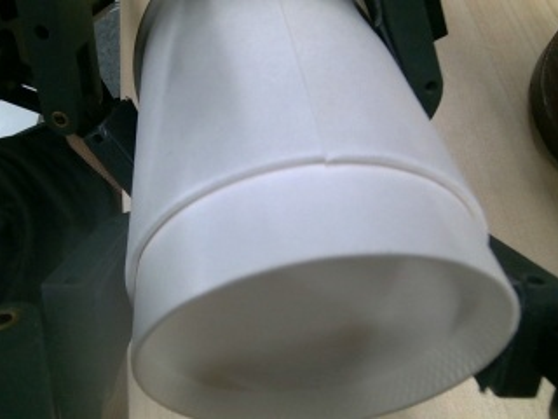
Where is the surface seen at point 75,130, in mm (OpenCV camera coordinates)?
(-55, -22, 98)

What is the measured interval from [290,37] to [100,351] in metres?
0.062

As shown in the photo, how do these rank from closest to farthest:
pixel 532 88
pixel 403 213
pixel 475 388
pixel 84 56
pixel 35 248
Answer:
pixel 403 213 → pixel 84 56 → pixel 475 388 → pixel 532 88 → pixel 35 248

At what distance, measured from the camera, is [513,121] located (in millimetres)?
172

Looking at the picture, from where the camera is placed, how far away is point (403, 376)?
7.4cm

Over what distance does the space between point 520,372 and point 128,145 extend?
0.106 m

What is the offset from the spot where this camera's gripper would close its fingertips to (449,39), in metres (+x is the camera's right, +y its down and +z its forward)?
(0.083, -0.091, 0.077)

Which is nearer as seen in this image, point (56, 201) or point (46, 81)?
point (46, 81)

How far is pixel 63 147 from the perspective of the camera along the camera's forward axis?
12.68 inches

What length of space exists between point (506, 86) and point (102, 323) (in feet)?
0.623

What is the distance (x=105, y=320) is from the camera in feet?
0.201

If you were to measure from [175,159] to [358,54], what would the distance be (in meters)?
0.037

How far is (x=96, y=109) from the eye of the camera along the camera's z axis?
0.103 meters

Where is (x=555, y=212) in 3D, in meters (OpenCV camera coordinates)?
(0.108, 0.001, 0.158)

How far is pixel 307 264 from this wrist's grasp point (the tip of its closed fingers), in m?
0.069

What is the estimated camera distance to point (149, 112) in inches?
2.81

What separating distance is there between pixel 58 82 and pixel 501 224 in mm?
165

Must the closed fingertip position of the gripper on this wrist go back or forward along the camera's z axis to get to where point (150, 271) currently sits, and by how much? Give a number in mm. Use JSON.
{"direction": "back", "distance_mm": 59}

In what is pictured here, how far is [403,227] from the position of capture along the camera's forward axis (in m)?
0.047

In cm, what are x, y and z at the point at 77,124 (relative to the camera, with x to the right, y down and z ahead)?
(-5.4, -2.3, 9.7)

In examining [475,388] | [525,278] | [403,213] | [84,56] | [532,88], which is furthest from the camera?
[532,88]

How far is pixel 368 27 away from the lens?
8.9cm

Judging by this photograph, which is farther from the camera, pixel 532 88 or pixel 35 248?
pixel 35 248

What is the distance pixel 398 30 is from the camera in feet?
0.292

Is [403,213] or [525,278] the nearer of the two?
[403,213]

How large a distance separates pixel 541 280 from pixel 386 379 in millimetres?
33

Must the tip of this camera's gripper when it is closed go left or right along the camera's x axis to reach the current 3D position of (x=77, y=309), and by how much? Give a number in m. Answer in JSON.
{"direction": "left", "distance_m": 0.032}
